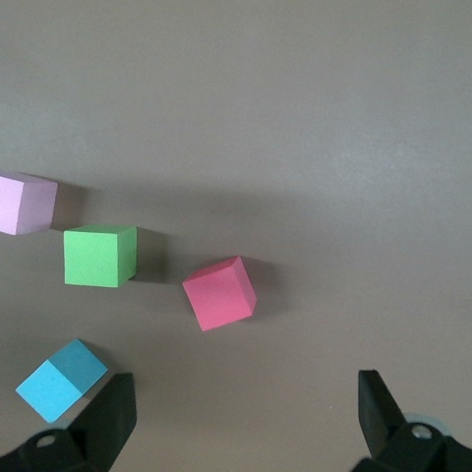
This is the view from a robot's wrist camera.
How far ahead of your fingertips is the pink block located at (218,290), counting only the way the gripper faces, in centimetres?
Approximately 24.3 cm.
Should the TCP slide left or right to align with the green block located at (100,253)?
From what I can see, left.
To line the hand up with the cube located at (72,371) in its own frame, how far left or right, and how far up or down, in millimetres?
In the tool frame, pointing the fingers straight at the cube located at (72,371) calls for a shift of 226 mm to the left and 132 mm down.
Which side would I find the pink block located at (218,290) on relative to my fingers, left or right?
Left, I think.
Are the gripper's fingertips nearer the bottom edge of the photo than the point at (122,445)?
No.
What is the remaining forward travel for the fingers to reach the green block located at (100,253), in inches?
Still 10.0 in.
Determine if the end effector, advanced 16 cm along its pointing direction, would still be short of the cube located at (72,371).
yes
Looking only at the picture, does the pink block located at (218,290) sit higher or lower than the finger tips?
The pink block located at (218,290) is higher in the picture.
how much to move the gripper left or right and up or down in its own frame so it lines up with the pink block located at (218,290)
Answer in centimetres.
You'd move 4.4 cm to the left and 2.5 cm down.
